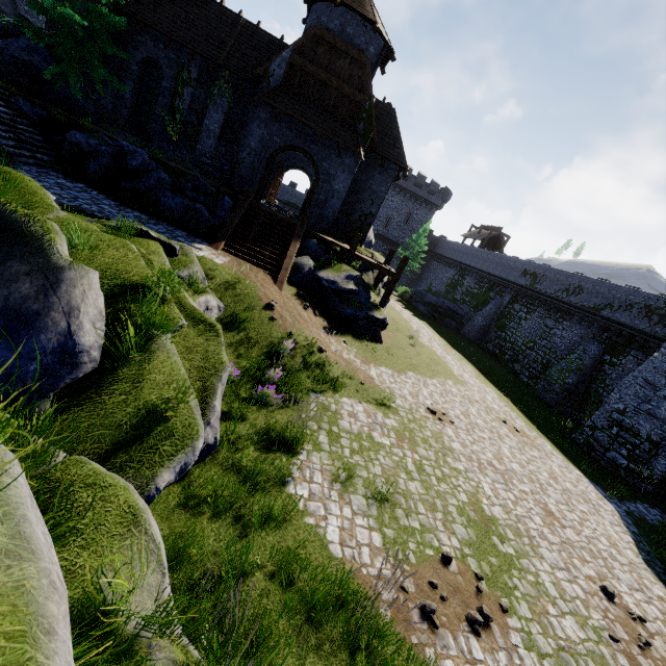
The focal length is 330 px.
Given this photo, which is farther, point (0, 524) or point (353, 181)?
point (353, 181)

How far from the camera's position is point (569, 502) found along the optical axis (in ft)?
39.4

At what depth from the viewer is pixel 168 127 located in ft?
65.5

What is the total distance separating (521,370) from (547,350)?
10.00 feet

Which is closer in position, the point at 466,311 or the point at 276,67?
the point at 276,67

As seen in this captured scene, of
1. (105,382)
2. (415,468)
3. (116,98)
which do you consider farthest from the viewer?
(116,98)

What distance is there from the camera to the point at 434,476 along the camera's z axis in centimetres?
966

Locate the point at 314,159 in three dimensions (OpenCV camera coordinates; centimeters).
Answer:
(-102, -968, 1861)

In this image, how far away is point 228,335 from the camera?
34.8 ft

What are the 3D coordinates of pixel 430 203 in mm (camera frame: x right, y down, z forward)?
(15687, -20888, 53688)

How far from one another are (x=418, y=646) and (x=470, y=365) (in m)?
22.3

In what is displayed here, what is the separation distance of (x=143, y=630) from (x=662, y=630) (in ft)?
38.9

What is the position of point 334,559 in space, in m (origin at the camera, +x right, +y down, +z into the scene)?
(0.03, 3.66, 5.39)

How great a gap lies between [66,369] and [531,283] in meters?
38.3

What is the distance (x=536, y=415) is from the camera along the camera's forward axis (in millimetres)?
21609

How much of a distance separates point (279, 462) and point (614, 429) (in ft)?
67.9

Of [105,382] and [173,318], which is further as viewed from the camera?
[173,318]

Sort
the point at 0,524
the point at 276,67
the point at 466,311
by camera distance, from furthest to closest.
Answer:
the point at 466,311 > the point at 276,67 > the point at 0,524

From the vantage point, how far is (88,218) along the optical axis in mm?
9828

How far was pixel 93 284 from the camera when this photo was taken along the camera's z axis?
191 inches

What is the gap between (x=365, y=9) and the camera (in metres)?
19.5

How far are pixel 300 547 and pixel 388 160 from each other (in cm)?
2252

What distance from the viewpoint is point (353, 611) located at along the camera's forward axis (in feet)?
16.8
